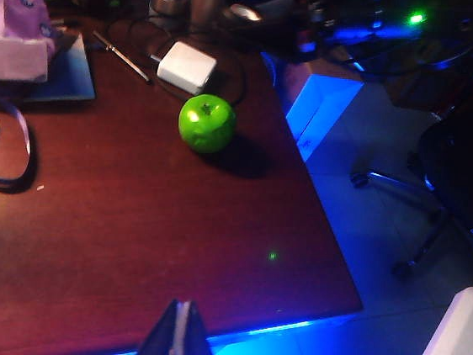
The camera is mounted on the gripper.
Camera-to-apple near (207,119) range, in cm? Answer in JSON. -> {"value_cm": 51.3}
